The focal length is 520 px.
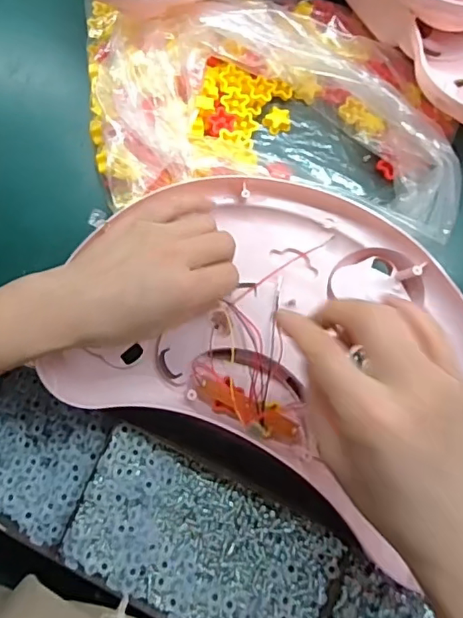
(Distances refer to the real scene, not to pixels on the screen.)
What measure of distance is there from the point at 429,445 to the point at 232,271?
151 mm

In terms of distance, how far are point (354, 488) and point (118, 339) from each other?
0.520 ft

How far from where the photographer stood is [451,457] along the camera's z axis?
0.306 meters

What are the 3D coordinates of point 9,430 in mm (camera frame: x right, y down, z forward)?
(-178, 92, 422)

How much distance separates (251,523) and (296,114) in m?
0.347

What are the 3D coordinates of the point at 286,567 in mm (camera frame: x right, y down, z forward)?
(34, 171, 419)

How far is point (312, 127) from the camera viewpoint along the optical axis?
491mm

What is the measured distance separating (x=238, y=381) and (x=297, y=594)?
0.465ft

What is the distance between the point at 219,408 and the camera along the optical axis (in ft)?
1.421

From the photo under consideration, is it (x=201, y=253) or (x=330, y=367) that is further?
(x=201, y=253)

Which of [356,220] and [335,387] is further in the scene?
[356,220]

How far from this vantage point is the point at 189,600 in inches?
16.17

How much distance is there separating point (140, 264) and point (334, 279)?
7.03 inches

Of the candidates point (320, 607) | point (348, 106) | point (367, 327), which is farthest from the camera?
point (348, 106)

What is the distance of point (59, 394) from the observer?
379 millimetres

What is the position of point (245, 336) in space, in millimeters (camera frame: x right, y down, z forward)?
(8, 16, 411)

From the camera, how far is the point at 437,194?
0.448 meters

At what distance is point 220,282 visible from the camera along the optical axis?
36.4cm

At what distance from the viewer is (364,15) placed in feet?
1.543

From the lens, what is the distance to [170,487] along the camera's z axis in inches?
16.31

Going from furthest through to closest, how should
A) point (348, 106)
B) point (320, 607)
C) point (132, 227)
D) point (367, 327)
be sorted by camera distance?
point (348, 106) → point (320, 607) → point (132, 227) → point (367, 327)

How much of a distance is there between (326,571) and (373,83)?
0.361m

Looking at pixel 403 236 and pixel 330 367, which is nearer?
pixel 330 367
